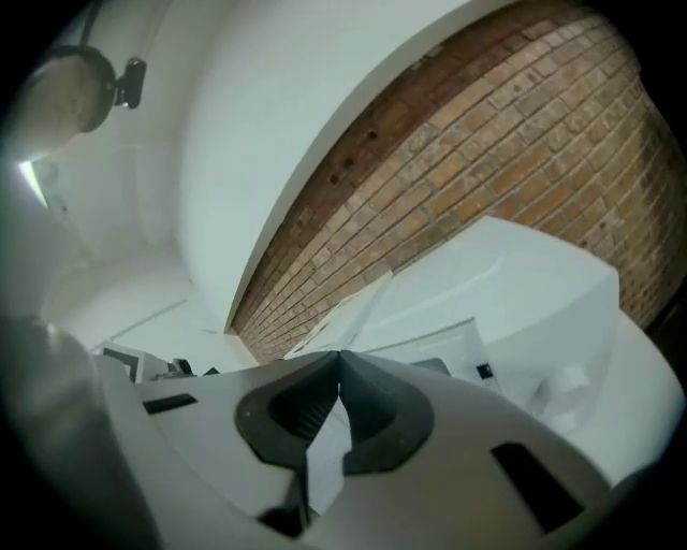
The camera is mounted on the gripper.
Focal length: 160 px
Is the point at (231, 291) less than 2000 millimetres out from the lens? Answer yes or no.
yes
So how far away from us is the point at (239, 300) in this picture?
1222 millimetres
Guess how far the point at (399, 189) is from the lens.
447 millimetres
Is the point at (233, 332) less than 3900 millimetres out from the lens? Answer yes or no.
yes
Order the point at (459, 205) and the point at (327, 291) by distance to the camera: which is closest?
the point at (459, 205)
The point at (382, 234): more than 800 millimetres from the lens or not? Answer yes or no.
no
In three-dimensional space, how far apart are the point at (231, 291) and the point at (399, 189)?
1218 millimetres
I need the actual distance from the point at (327, 291) to the point at (382, 234), not the on-screen one.
371 millimetres
